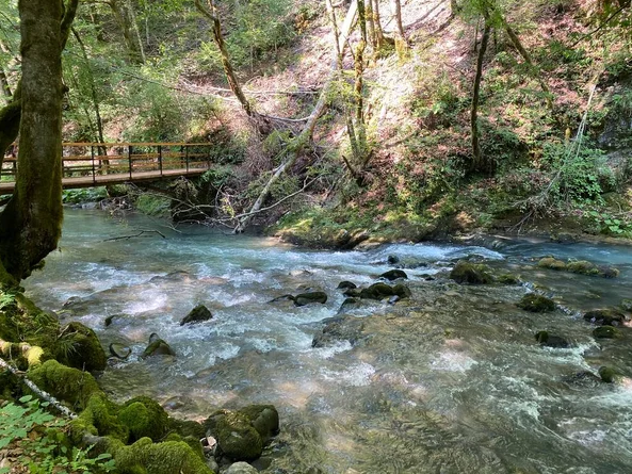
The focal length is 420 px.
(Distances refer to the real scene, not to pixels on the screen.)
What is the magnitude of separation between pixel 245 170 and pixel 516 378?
1333cm

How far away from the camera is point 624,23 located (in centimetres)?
552

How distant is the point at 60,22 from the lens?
549cm

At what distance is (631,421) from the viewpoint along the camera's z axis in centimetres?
442

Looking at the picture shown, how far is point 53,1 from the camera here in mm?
5297

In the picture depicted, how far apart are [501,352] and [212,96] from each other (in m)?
12.9

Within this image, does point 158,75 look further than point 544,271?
Yes

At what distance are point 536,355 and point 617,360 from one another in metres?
0.99

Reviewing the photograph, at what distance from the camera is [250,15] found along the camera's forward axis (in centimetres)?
2197

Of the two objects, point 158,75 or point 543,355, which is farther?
point 158,75

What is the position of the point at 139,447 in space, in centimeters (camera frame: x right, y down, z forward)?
(-120, 143, 287)

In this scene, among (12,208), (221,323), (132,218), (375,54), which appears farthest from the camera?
(132,218)

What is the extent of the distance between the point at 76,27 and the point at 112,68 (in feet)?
6.17

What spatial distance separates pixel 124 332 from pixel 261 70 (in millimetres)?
18616

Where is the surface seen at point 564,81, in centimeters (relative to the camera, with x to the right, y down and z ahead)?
(808, -506, 1379)

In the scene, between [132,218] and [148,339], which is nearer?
[148,339]

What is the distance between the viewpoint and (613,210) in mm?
11232

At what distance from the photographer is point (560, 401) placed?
15.7 ft

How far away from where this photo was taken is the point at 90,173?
17.7 metres

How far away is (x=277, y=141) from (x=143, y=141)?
9.37 metres

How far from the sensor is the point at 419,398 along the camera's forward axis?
16.0 feet

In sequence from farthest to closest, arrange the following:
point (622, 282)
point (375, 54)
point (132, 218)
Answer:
point (132, 218) → point (375, 54) → point (622, 282)

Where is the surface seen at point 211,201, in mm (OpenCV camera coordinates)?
(-4376, -1475, 17789)
